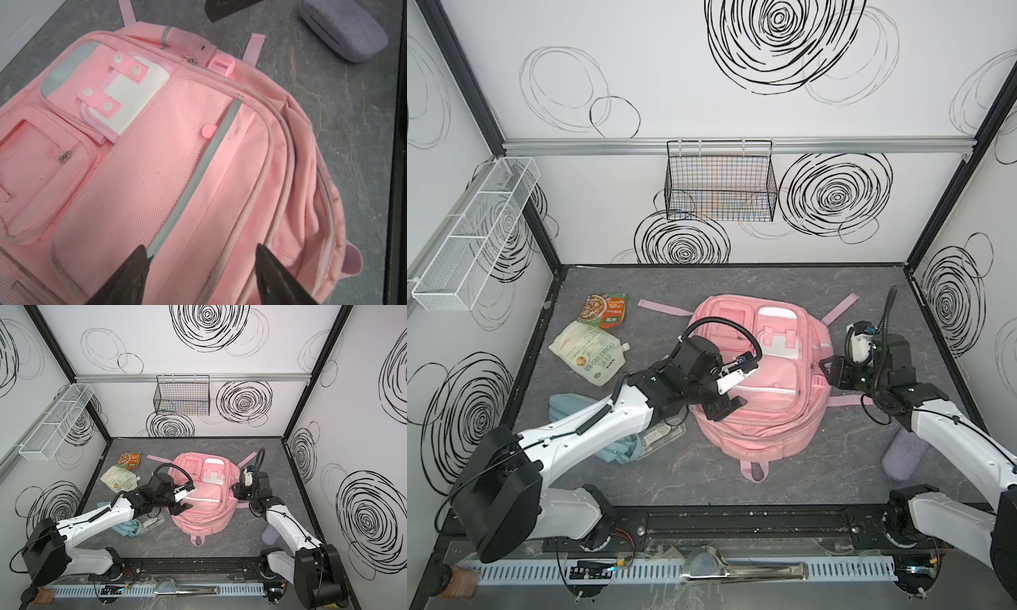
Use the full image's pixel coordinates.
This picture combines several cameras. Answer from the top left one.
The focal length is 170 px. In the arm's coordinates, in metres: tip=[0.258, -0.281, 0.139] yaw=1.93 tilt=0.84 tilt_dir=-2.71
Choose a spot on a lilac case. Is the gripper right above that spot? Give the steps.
Lilac case: at (342, 29)
Spot straight below the gripper: (205, 244)
Gap right in the picture ≈ 0.219 m
Gap up in the picture ≈ 0.286 m
Picture right, in the arm's axes = (cos(yaw), sin(yaw)) = (cos(1.93), sin(1.93)) = (-0.352, 0.936)
Picture up, in the arm's axes = (-sin(yaw), cos(yaw)) = (-0.936, -0.352)
Move = gap right * picture right + gap up * picture up = 0.219 * (-0.352, 0.936) + 0.286 * (-0.936, -0.352) = (-0.345, 0.104) m
Goal = tip + move = (0.258, -0.281) + (-0.345, 0.104) = (-0.087, -0.177) m
Distance to move = sqrt((-0.345)^2 + 0.104^2) = 0.360 m
Lined up (within 0.02 m)? 0.360 >= 0.02, so no
